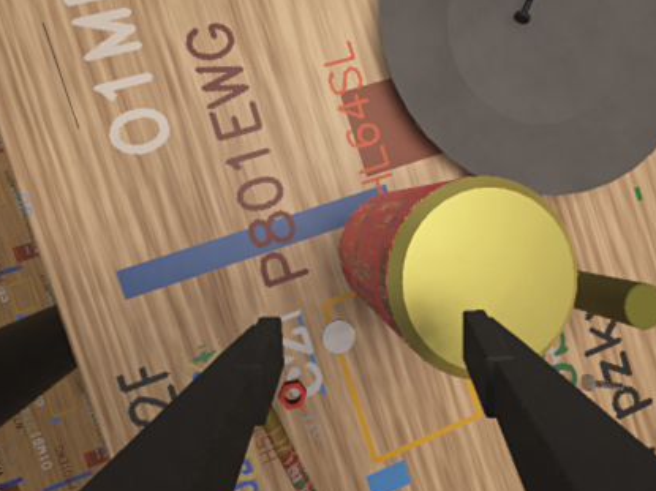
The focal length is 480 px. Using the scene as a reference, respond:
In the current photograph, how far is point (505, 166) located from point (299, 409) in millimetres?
174

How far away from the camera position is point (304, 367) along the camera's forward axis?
27.0 centimetres

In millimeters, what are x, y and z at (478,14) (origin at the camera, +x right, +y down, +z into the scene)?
(88, -135, 263)

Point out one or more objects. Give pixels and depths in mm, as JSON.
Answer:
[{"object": "nut", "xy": [297, 400], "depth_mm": 267}, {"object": "coin", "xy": [339, 337], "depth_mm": 269}, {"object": "bolt", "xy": [591, 384], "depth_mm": 279}, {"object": "cylinder", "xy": [620, 300], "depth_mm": 221}, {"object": "plate", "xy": [576, 43], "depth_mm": 270}, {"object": "can", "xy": [462, 264], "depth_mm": 149}]

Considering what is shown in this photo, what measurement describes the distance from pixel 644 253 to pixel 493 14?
17.5 centimetres

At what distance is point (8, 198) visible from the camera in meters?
1.041

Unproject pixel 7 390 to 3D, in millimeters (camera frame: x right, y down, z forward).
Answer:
(-288, 129, 483)

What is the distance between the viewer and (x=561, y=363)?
28.6 cm

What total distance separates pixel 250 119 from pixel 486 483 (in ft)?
0.807

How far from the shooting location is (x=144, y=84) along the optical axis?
0.251 metres

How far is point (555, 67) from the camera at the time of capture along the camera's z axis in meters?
0.270

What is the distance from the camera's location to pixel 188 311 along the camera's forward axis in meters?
0.262

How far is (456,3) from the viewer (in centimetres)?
26.1

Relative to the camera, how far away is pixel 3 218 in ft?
3.422
